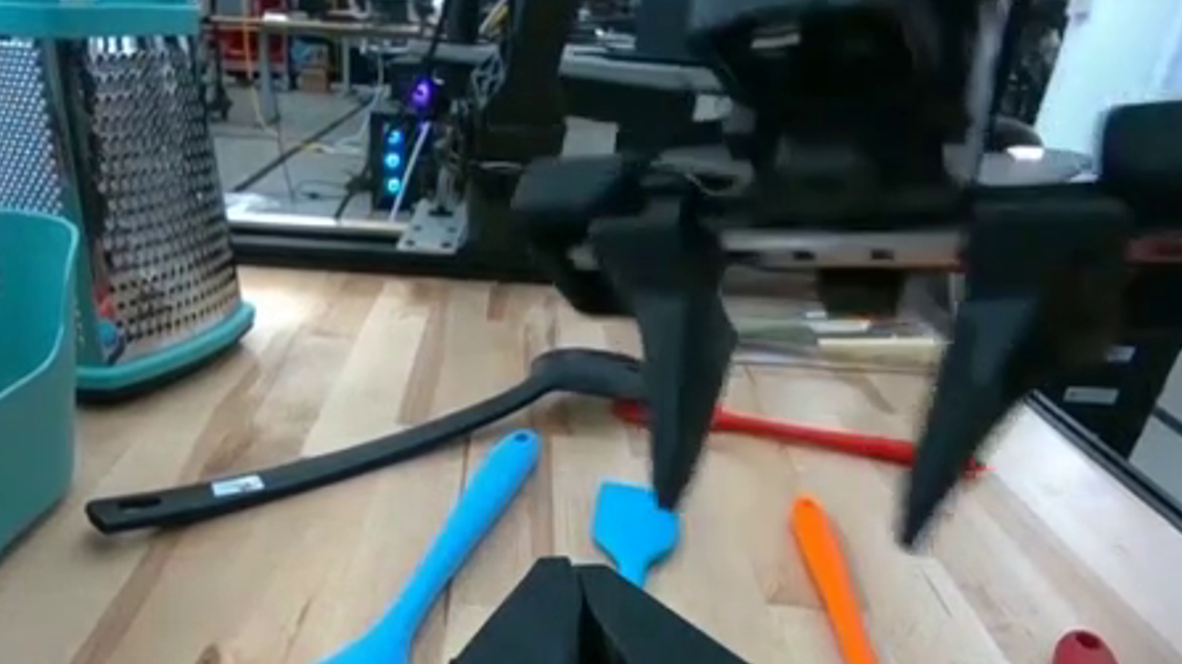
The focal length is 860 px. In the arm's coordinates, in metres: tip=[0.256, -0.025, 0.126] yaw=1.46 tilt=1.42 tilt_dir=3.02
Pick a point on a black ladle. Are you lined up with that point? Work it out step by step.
Black ladle: at (358, 453)
Where the gripper would land if it went straight down: below the image
Error right in the image ≈ -0.073 m
Error up in the image ≈ 0.298 m
Image right, in the arm's axes = (cos(yaw), sin(yaw)) = (cos(1.46), sin(1.46)) = (0.111, 0.994)
Image up, in the arm's axes = (-sin(yaw), cos(yaw)) = (-0.994, 0.111)
Move = error right × image right + error up × image up = -0.073 × (0.111, 0.994) + 0.298 × (-0.994, 0.111) = (-0.304, -0.039) m
New position = tip + move = (0.256, -0.025) + (-0.304, -0.039) = (-0.048, -0.064) m
Length of the move = √((-0.304)² + (-0.039)²) = 0.306 m
Lined up (within 0.02 m)? 0.306 ≥ 0.02, so no
